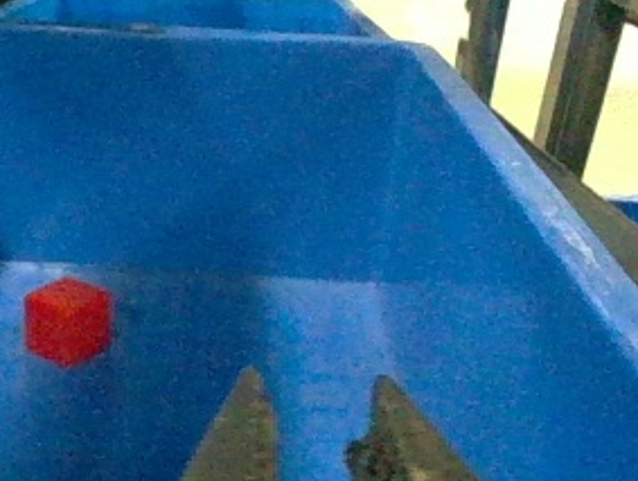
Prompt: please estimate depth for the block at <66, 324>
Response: 49.8 centimetres.

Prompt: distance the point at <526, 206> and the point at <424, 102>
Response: 20.4 centimetres.

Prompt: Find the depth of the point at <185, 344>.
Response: 54.1 centimetres.

